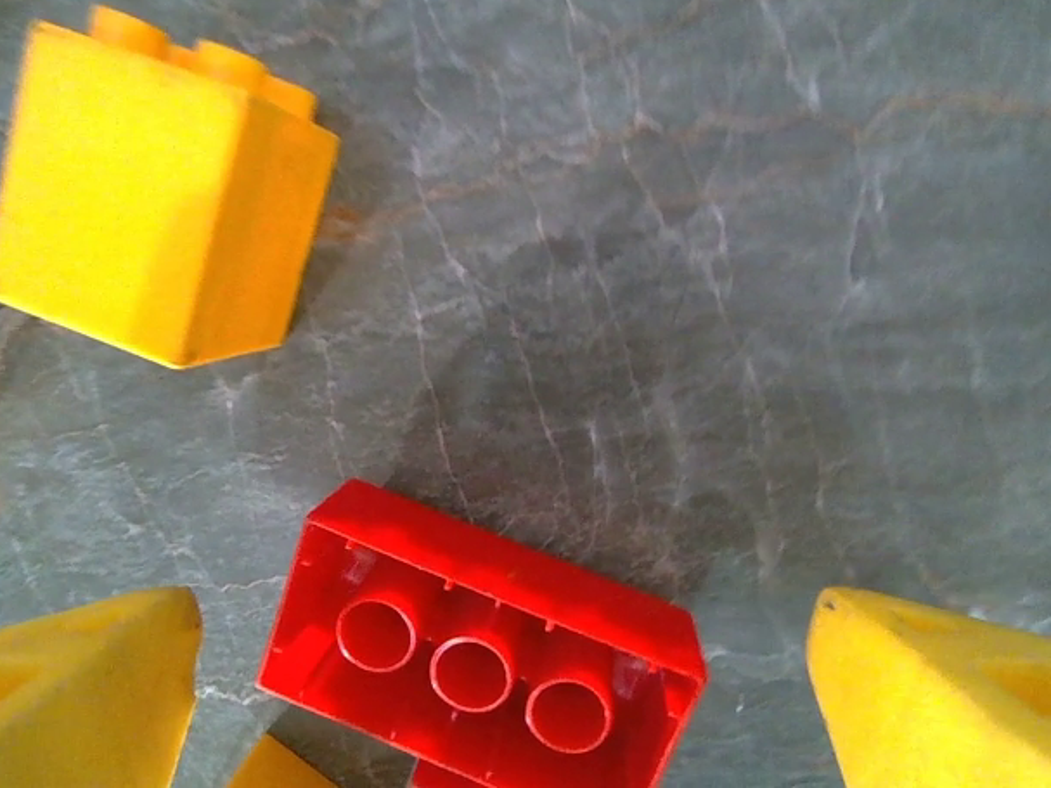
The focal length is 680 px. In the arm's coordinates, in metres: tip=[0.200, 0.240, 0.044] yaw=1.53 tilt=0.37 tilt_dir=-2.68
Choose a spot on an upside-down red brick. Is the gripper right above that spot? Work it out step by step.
Upside-down red brick: pixel (480, 648)
Where the gripper would land: (520, 584)
Error right in the image ~ -0.006 m
Error up in the image ~ -0.013 m
Image right, in the arm's axes = (cos(yaw), sin(yaw)) = (cos(1.53), sin(1.53)) = (0.041, 0.999)
Image up, in the arm's axes = (-sin(yaw), cos(yaw)) = (-0.999, 0.041)
Move = error right * image right + error up * image up = -0.006 * (0.041, 0.999) + (-0.013) * (-0.999, 0.041) = (0.013, -0.007) m
New position = tip + move = (0.200, 0.240) + (0.013, -0.007) = (0.213, 0.233) m
Length of the move = sqrt(0.013**2 + (-0.007)**2) = 0.015 m
Lined up (within 0.02 m)? 0.015 < 0.02, so yes
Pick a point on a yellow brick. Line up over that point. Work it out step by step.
Yellow brick: pixel (158, 200)
Where the gripper would land: (520, 584)
Error right in the image ~ -0.045 m
Error up in the image ~ 0.057 m
Image right, in the arm's axes = (cos(yaw), sin(yaw)) = (cos(1.53), sin(1.53)) = (0.041, 0.999)
Image up, in the arm's axes = (-sin(yaw), cos(yaw)) = (-0.999, 0.041)
Move = error right * image right + error up * image up = -0.045 * (0.041, 0.999) + 0.057 * (-0.999, 0.041) = (-0.059, -0.043) m
New position = tip + move = (0.200, 0.240) + (-0.059, -0.043) = (0.141, 0.197) m
Length of the move = sqrt((-0.059)**2 + (-0.043)**2) = 0.073 m
Lined up before moving (within 0.02 m)? 0.073 >= 0.02, so no
